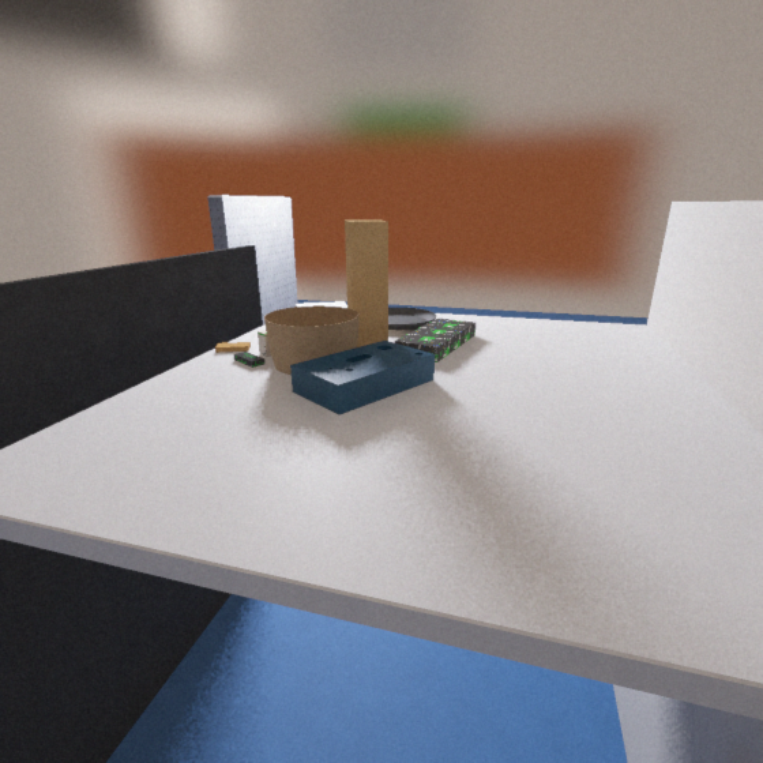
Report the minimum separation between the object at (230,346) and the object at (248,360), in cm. about 4 centimetres
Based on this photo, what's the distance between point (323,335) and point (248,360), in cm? about 17 centimetres
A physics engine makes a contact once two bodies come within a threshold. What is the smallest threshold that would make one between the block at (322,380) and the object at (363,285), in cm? about 7 centimetres
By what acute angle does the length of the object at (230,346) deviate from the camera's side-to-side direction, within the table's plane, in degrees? about 9°
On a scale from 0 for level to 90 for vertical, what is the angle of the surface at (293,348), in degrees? about 84°
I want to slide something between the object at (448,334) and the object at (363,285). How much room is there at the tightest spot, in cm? about 2 centimetres
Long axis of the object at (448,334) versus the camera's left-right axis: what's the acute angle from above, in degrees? about 61°
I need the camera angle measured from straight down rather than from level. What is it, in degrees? about 69°
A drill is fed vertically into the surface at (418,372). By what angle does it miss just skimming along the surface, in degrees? about 0°
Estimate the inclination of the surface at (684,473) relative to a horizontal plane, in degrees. about 0°
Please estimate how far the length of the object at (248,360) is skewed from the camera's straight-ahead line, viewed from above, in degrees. about 46°
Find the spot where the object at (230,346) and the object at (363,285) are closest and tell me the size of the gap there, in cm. about 20 centimetres
